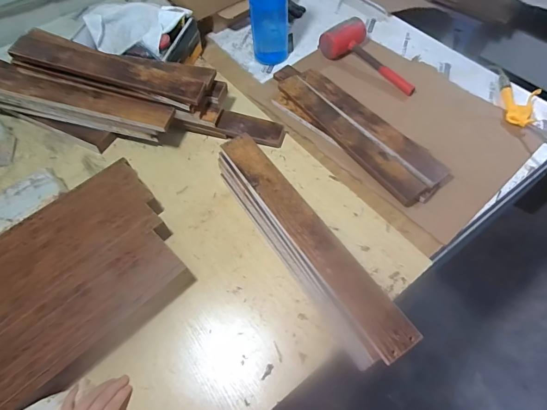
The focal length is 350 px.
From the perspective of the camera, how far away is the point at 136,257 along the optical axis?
66.0 cm

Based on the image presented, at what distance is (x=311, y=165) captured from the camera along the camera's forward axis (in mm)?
830

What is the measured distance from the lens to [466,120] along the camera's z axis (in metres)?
0.954

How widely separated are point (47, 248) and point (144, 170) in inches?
10.83

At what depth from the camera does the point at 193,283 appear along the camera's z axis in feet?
2.207

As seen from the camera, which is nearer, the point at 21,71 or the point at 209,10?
the point at 21,71

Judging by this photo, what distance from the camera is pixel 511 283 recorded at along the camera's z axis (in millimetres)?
1532

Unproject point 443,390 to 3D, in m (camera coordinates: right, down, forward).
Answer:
(0.705, 0.768, 1.450)

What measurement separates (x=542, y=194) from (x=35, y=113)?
6.467 feet

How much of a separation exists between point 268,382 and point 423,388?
4.000ft

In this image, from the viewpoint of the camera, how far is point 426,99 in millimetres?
1006

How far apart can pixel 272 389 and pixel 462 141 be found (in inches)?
31.39

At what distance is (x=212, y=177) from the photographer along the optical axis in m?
0.819

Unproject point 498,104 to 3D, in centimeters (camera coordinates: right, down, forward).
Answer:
(58.7, -26.3, 91.3)

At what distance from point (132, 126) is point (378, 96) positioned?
0.700 meters

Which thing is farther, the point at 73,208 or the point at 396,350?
the point at 73,208

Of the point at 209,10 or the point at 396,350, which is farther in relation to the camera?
the point at 209,10

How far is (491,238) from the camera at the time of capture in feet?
5.475

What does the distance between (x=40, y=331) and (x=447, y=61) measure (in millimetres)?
1181

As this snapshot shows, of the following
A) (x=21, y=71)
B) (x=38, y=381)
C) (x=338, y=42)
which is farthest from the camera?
(x=338, y=42)

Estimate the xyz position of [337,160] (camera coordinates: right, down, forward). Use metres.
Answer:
(0.154, -0.107, 0.842)

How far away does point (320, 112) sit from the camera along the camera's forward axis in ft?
2.906

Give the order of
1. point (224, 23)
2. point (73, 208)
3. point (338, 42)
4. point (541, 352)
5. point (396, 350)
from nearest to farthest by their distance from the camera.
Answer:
point (396, 350) → point (73, 208) → point (338, 42) → point (224, 23) → point (541, 352)
